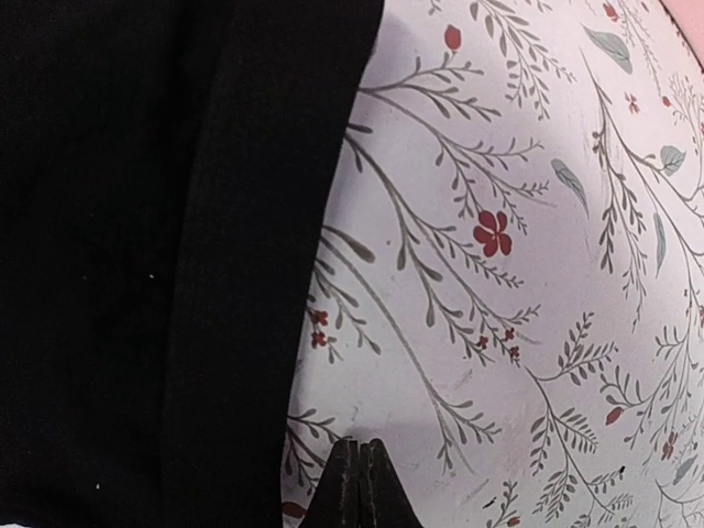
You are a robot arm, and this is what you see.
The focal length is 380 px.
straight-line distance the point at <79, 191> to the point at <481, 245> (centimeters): 10.8
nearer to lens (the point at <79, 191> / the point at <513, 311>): point at <79, 191>
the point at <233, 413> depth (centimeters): 8.4
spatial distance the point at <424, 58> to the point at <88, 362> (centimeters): 12.4
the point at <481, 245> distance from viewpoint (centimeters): 10.3
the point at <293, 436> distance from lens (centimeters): 9.1
